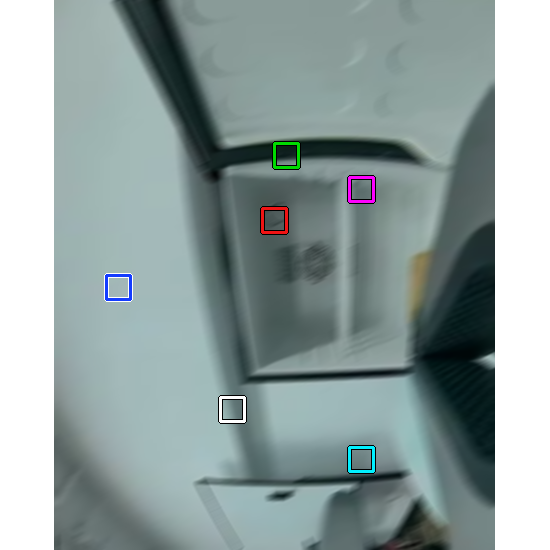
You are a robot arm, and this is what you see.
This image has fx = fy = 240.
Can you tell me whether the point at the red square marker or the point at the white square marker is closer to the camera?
The point at the red square marker is closer to the camera.

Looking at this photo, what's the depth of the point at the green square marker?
34.9 centimeters, roughly.

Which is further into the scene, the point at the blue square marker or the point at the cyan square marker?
The point at the cyan square marker, it's more distant.

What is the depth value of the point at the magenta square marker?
It's roughly 56.8 centimeters from the lens.

